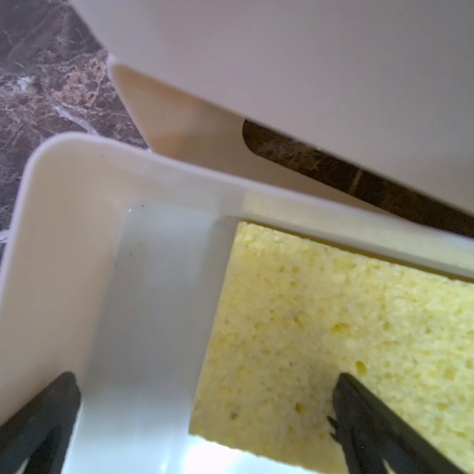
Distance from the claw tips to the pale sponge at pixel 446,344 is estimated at 9 cm.
